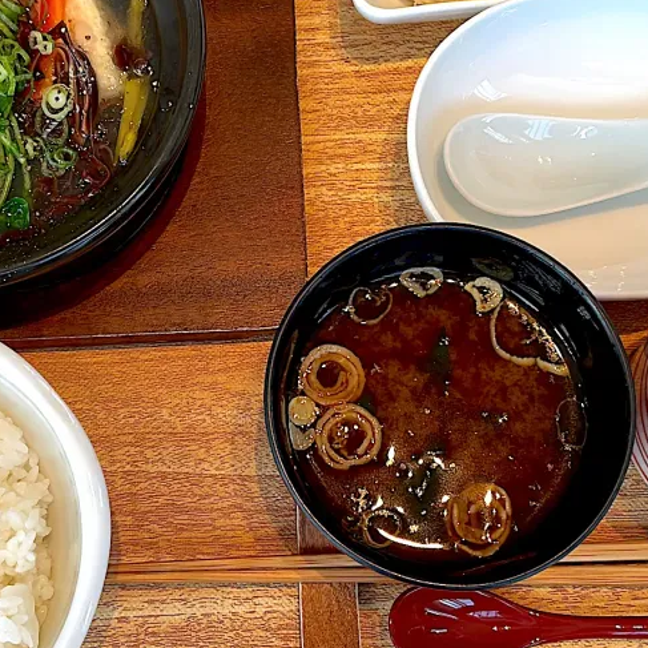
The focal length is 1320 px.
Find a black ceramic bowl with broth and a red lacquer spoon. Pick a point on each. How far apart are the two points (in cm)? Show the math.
Black ceramic bowl with broth: at (562, 330), depth ≈ 40.4 cm
Red lacquer spoon: at (522, 626), depth ≈ 40.4 cm
Offset in the image plane ≈ 9.1 cm
Depth offset = 40.4 − 40.4 = 0.0 cm
Distance = √(offset in the image plane² + depth offset²) = √(9.1² + 0.0²) = 9.1 cm
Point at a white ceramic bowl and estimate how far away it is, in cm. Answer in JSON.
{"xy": [627, 81], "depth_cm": 45.8}
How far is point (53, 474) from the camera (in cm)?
39.4
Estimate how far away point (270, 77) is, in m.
0.444
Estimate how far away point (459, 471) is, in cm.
39.9
